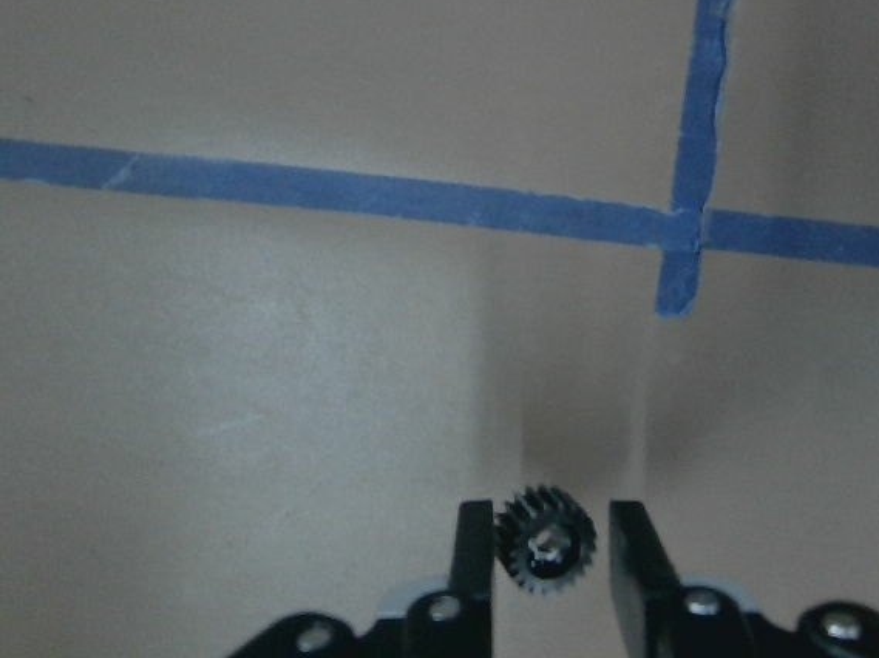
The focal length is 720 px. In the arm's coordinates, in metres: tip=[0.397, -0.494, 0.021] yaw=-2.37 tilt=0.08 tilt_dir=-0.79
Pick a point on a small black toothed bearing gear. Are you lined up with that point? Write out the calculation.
Small black toothed bearing gear: at (544, 542)
Where the gripper would land: (548, 534)
Error right in the picture ≈ -0.001 m
Error up in the picture ≈ -0.003 m
Picture right, in the arm's axes = (cos(yaw), sin(yaw)) = (cos(-2.37), sin(-2.37)) = (-0.717, -0.697)
Picture up, in the arm's axes = (-sin(yaw), cos(yaw)) = (0.697, -0.717)
Move = error right · picture right + error up · picture up = -0.001 · (-0.717, -0.697) + (-0.003) · (0.697, -0.717) = (-0.001, 0.003) m
New position = tip + move = (0.397, -0.494) + (-0.001, 0.003) = (0.396, -0.491) m
Length of the move = √((-0.001)² + 0.003²) = 0.003 m
Lined up (within 0.02 m)? 0.003 < 0.02, so yes
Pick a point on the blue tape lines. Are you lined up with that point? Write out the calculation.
Blue tape lines: at (688, 226)
Where the gripper would land: (548, 534)
Error right in the picture ≈ 0.037 m
Error up in the picture ≈ 0.071 m
Picture right, in the arm's axes = (cos(yaw), sin(yaw)) = (cos(-2.37), sin(-2.37)) = (-0.717, -0.697)
Picture up, in the arm's axes = (-sin(yaw), cos(yaw)) = (0.697, -0.717)
Move = error right · picture right + error up · picture up = 0.037 · (-0.717, -0.697) + 0.071 · (0.697, -0.717) = (0.023, -0.077) m
New position = tip + move = (0.397, -0.494) + (0.023, -0.077) = (0.420, -0.571) m
Length of the move = √(0.023² + (-0.077)²) = 0.080 m
Lined up (within 0.02 m)? 0.080 ≥ 0.02, so no
